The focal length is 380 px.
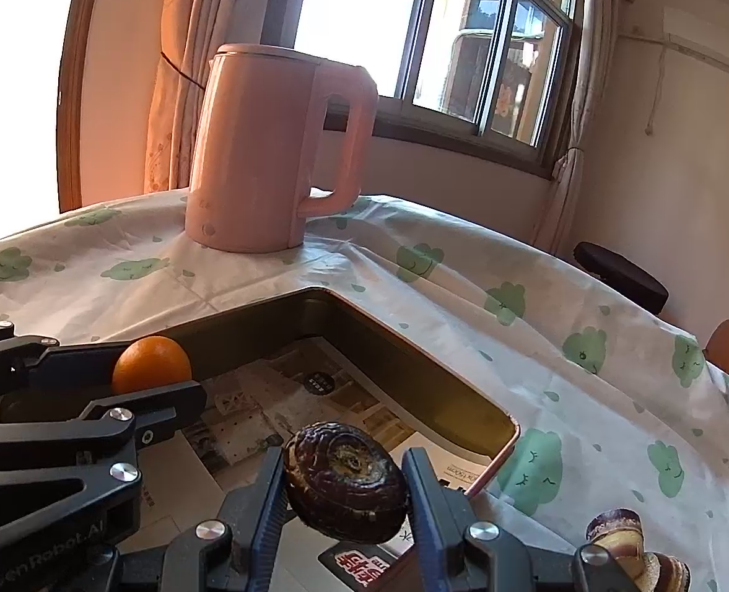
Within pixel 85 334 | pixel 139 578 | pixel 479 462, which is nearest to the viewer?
pixel 139 578

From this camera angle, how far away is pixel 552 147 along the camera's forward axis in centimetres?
195.6

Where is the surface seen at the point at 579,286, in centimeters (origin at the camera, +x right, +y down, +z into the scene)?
(21.7, -1.8, 34.3)

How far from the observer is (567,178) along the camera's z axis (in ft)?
6.38

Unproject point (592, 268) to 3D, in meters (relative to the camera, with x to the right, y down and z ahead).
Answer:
(1.180, -0.188, 1.724)

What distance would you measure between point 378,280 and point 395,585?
10.55 inches

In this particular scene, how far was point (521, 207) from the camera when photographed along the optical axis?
6.562 feet

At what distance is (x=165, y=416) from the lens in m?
0.11

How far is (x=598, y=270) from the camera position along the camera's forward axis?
66.91 inches

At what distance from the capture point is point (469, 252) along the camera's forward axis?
1.268 feet

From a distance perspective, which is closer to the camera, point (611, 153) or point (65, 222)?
point (65, 222)

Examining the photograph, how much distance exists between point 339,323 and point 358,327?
1.7 centimetres

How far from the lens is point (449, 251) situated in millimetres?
389

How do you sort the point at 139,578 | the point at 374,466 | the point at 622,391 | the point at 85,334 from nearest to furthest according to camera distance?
the point at 139,578, the point at 374,466, the point at 85,334, the point at 622,391

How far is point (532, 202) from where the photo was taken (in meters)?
2.04

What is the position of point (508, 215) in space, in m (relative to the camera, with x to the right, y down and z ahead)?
(0.789, -0.464, 1.962)

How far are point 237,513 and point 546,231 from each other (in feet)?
7.77

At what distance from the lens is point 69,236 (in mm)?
304

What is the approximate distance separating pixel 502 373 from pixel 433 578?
0.717 feet

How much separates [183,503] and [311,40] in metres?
1.33

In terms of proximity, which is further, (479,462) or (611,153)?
(611,153)

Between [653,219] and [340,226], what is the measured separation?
7.551 feet

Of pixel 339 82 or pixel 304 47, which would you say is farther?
pixel 304 47
